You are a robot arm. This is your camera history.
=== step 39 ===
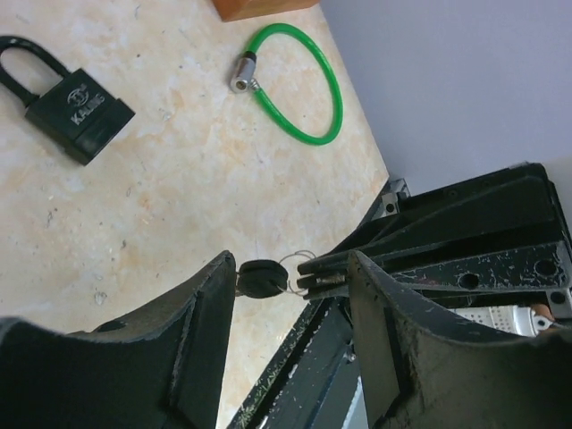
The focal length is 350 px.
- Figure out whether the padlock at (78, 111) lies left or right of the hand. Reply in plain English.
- Confirmed: left.
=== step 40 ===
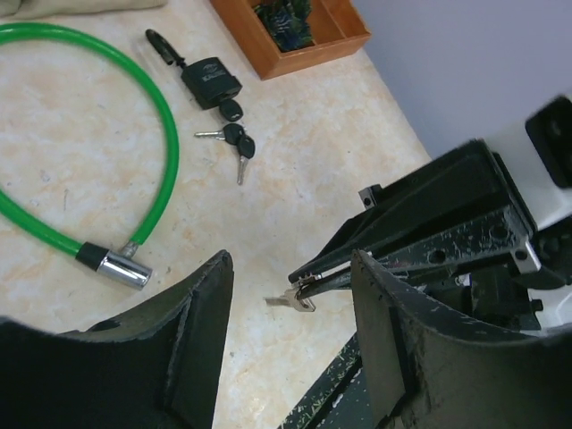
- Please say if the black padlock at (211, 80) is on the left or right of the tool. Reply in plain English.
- Easy: left.
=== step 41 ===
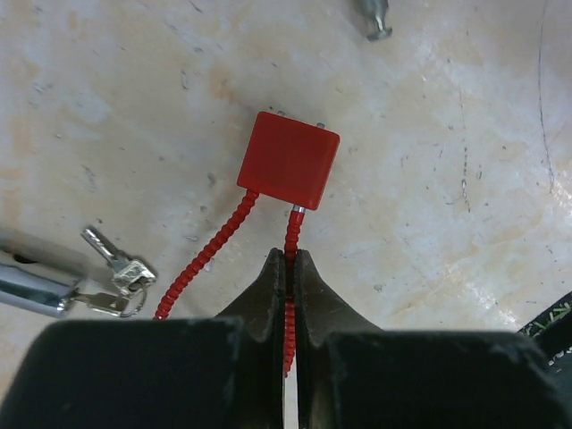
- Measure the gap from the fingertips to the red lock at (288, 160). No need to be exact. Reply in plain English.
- 44 mm from the fingertips.
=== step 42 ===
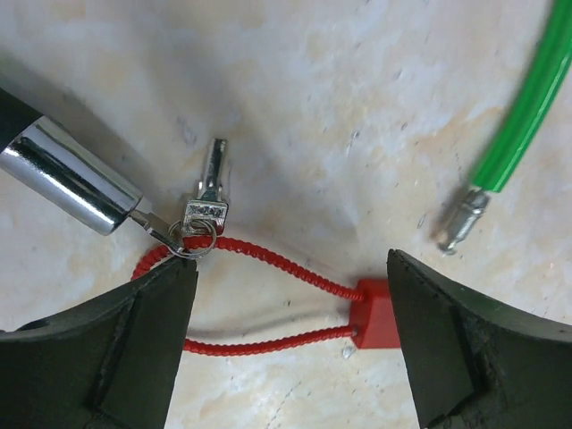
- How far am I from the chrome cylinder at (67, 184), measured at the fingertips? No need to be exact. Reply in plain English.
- It measures 87 mm.
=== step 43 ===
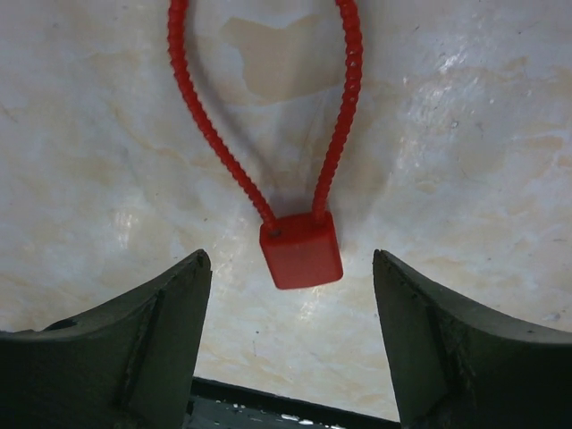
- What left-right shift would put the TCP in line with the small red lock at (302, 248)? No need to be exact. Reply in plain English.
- Roughly 4 mm right.
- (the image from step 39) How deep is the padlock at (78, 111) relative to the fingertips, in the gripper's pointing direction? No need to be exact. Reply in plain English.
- Approx. 125 mm.
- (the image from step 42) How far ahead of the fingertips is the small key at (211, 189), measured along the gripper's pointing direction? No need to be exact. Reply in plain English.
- About 15 mm along the axis.
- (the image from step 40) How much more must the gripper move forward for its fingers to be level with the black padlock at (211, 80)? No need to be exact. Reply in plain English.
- Looks like 293 mm.
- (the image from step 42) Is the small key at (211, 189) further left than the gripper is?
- yes
